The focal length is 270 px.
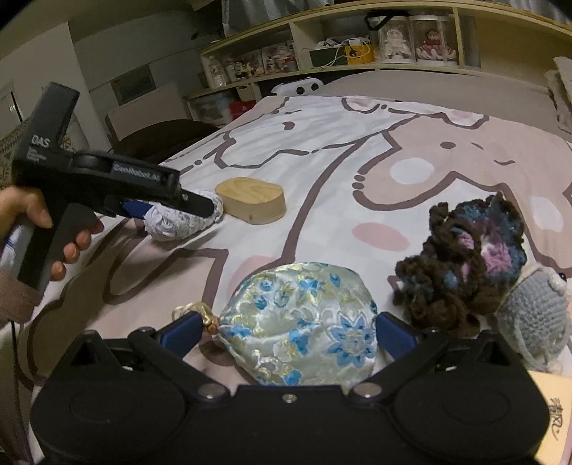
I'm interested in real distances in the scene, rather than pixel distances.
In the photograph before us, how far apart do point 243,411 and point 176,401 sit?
16 mm

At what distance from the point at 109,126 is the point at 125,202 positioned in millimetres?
1573

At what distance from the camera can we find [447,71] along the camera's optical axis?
0.678 meters

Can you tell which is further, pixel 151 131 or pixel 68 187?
pixel 151 131

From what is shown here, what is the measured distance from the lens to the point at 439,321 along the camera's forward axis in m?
0.121

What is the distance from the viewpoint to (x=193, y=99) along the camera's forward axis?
1566 mm

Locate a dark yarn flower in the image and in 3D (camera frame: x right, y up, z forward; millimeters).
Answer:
(465,265), at (91, -10, 119)

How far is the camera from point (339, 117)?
438 mm

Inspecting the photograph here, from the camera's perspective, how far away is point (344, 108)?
0.463 meters

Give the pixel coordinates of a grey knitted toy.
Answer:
[529,315]

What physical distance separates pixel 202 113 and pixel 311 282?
1884 millimetres

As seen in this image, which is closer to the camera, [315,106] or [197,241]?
[197,241]

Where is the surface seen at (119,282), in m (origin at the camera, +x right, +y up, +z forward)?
(-0.176, -0.035, 0.226)

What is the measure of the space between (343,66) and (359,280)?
1.102m

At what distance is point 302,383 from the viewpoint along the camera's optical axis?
0.118 meters

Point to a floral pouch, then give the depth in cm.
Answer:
(299, 322), 13.1 cm

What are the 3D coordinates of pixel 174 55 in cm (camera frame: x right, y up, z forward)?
(-107.6, 174.3, 177.0)

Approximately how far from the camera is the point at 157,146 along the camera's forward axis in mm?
979

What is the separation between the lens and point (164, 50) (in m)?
1.670

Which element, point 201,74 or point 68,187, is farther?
point 201,74
